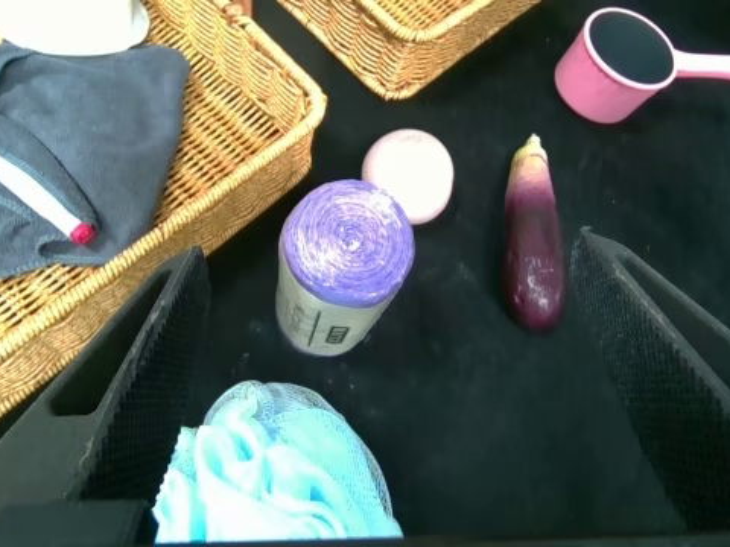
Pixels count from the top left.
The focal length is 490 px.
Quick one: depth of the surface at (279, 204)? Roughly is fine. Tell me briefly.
The surface at (279, 204) sits 35 centimetres from the camera.
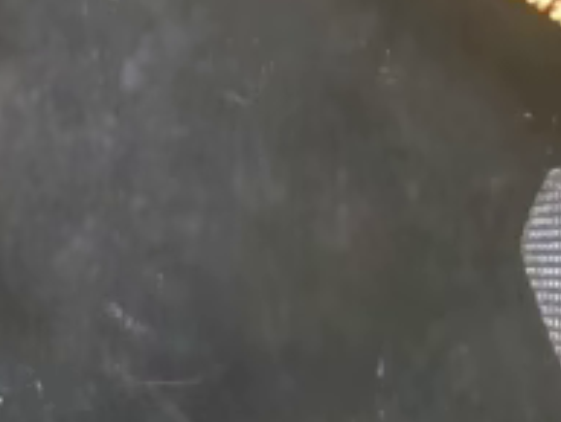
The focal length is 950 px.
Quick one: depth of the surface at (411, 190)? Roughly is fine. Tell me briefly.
The surface at (411, 190) sits 27 centimetres from the camera.
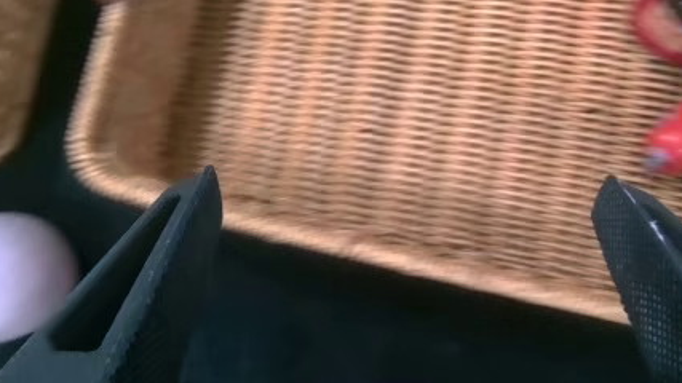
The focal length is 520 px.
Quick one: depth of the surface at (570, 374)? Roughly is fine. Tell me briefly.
The surface at (570, 374) sits 26 centimetres from the camera.
